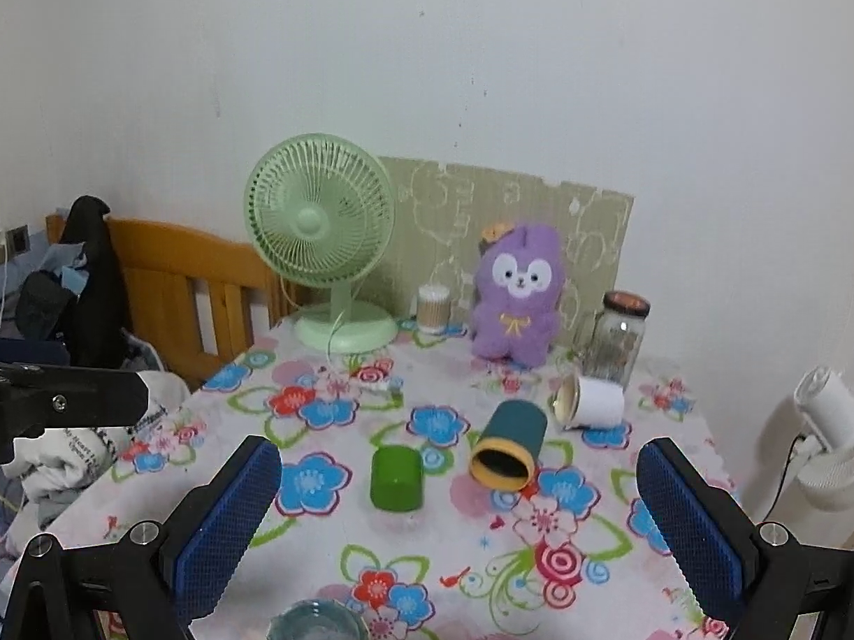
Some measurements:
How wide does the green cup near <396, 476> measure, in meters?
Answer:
about 0.048 m
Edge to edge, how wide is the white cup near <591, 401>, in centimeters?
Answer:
about 6.5 cm
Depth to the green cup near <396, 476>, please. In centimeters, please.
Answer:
about 36.5 cm
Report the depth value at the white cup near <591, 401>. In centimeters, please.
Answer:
about 50.2 cm
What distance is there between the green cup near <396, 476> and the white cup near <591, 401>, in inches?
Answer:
about 10.2 in
